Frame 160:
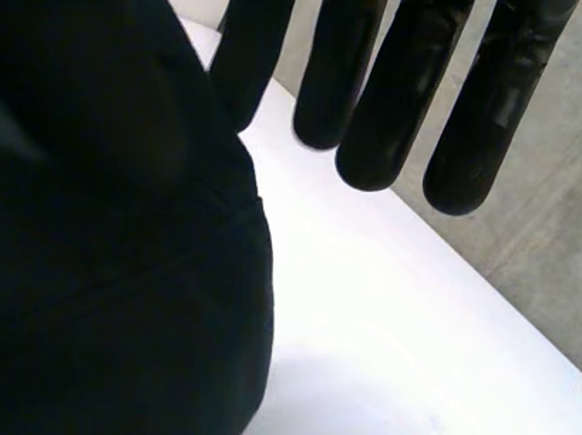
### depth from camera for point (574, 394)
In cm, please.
46.4

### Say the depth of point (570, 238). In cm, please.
52.5

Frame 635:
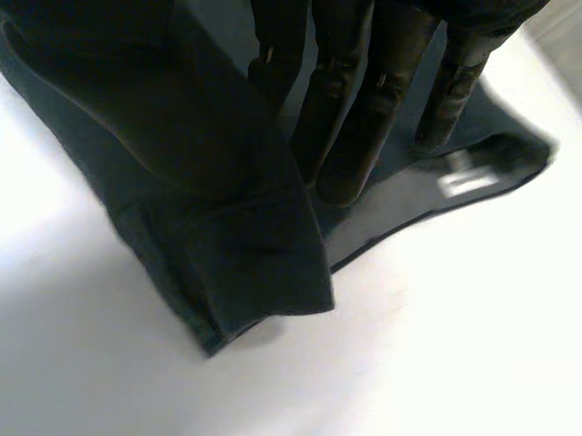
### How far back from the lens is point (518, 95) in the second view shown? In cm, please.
46.9

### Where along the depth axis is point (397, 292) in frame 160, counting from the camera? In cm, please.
45.3

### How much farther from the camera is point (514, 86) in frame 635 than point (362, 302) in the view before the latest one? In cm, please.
6.5

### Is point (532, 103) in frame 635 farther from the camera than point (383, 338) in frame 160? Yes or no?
Yes.

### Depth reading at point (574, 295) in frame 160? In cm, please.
52.0

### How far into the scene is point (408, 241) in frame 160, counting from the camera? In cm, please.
55.4

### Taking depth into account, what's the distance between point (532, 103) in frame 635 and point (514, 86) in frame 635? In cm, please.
3.5

